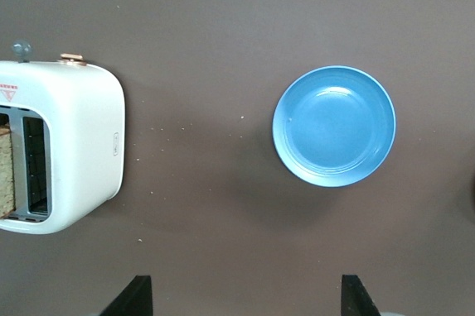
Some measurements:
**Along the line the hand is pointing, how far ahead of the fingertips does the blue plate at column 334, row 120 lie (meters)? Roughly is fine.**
0.38 meters

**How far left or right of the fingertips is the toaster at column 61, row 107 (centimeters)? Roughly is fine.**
Left: 24 centimeters

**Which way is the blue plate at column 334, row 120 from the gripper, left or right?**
Right

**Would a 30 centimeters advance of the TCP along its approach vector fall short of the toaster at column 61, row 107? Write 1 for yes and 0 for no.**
0

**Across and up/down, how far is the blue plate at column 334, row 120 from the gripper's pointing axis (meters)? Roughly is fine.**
Right: 0.12 meters; up: 0.10 meters

